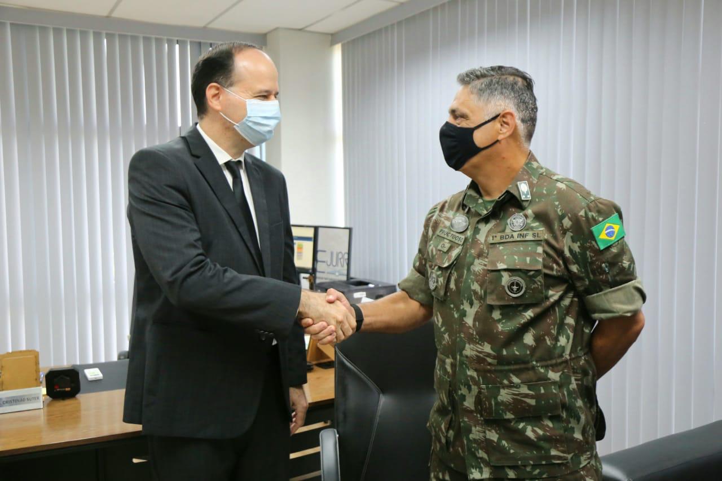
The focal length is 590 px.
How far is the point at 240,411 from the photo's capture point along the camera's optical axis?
1.53 meters

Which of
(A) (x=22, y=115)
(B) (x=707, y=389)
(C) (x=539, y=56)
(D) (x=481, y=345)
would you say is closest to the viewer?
(D) (x=481, y=345)

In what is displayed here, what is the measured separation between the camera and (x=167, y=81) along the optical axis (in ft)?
15.3

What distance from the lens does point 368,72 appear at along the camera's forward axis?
454 centimetres

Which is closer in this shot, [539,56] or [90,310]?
[539,56]

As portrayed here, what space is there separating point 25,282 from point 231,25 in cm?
243

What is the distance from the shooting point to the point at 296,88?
15.8 ft

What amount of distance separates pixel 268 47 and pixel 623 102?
3035 mm

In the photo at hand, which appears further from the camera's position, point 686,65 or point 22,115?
point 22,115

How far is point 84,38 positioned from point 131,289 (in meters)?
1.88

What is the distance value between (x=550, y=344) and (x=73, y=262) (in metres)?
3.97

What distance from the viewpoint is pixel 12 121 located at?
4.19 m

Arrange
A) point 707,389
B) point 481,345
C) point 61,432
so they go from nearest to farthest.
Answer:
point 481,345 → point 61,432 → point 707,389

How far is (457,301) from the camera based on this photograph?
58.1 inches

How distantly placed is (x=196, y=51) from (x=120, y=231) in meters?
1.54

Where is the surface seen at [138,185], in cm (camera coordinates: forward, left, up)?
(150, 56, 14)

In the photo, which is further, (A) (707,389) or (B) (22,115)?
(B) (22,115)

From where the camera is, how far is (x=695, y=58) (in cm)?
242

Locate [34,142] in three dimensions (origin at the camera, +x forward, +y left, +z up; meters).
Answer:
(4.25, 2.34, 0.70)

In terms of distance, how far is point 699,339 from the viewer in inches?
97.5

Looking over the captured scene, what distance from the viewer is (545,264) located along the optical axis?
4.43 feet

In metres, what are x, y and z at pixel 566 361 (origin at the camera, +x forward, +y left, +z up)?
(1.36, -0.47, -0.28)

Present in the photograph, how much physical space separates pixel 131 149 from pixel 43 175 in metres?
0.64
